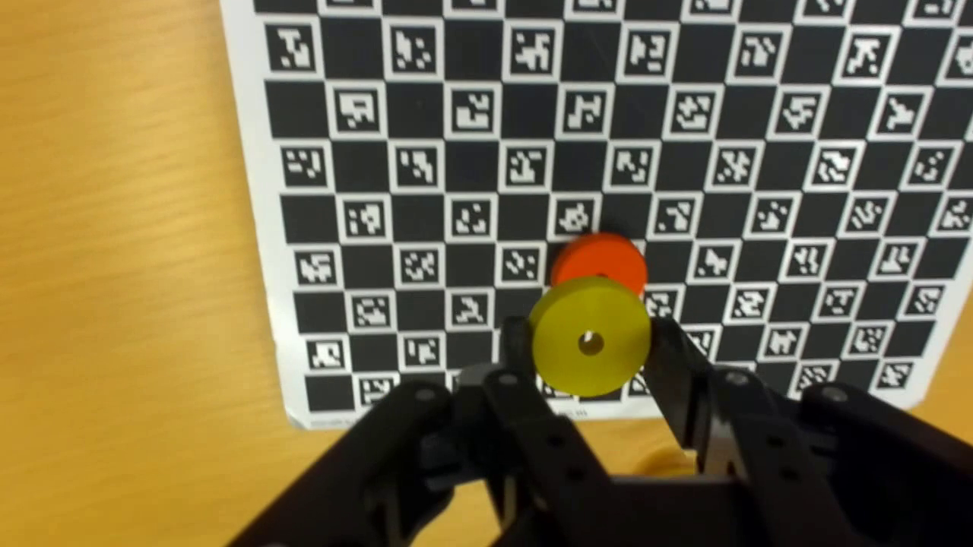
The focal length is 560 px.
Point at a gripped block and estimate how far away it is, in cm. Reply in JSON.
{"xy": [591, 376], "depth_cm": 16.2}
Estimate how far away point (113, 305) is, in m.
0.228
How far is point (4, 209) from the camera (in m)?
0.211
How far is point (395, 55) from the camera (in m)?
0.186
